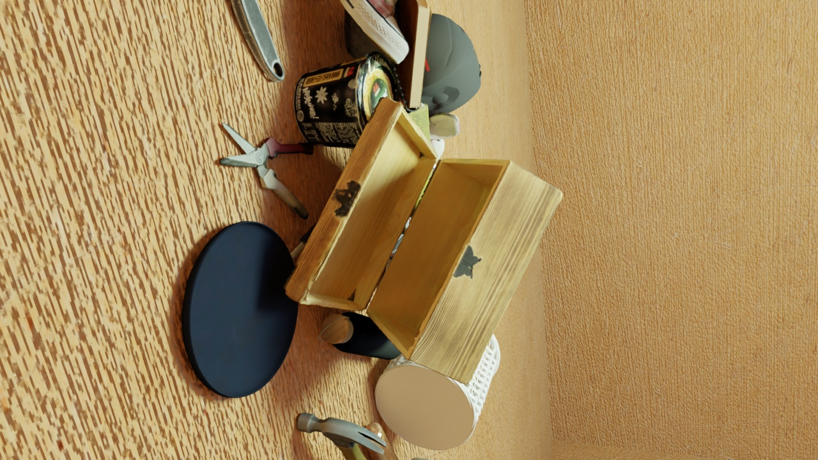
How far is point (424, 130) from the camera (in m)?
0.974
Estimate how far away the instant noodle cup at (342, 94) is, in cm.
81.8
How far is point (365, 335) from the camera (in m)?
0.888
